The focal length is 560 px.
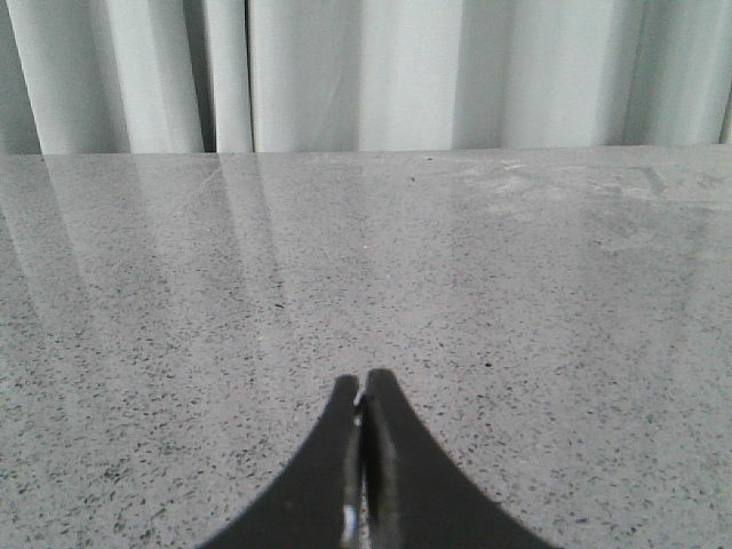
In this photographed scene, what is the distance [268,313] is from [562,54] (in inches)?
18.47

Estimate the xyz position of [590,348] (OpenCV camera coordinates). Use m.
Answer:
(0.114, 0.043, 0.282)

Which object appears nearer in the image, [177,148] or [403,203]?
[403,203]

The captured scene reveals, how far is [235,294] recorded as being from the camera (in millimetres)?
345

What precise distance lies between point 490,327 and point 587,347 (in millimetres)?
49

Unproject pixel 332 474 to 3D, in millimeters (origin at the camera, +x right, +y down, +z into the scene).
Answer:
(-4, 29, 77)

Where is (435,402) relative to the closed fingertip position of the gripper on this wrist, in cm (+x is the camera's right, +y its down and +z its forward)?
(2.9, 3.0, 13.2)

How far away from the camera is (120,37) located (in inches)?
24.19

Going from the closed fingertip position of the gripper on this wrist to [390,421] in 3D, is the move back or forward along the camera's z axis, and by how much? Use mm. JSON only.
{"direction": "back", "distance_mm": 26}

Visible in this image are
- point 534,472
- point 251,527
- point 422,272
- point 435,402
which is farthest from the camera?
point 422,272

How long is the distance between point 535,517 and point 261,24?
547 millimetres

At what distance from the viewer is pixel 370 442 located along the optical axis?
92 mm

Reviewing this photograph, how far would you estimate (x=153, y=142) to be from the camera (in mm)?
663

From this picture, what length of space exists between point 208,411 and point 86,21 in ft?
1.866

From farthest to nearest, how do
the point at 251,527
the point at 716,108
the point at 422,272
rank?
the point at 716,108
the point at 422,272
the point at 251,527

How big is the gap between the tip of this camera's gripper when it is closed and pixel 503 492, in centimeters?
11.2

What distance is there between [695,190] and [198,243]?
16.54 inches

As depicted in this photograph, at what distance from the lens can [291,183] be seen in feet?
1.802

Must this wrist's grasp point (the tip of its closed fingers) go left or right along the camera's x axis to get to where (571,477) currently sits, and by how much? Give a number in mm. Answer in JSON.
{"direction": "right", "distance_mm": 74}

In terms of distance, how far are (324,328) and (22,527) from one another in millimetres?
157

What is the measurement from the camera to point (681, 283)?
0.342 meters

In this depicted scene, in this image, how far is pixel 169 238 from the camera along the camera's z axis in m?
0.430

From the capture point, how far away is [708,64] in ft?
1.976

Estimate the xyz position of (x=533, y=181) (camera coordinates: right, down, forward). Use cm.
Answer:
(16.1, -7.5, 53.1)

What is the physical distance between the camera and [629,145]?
66.5cm

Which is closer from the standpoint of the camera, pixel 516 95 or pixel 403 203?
pixel 403 203

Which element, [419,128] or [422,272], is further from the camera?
[419,128]
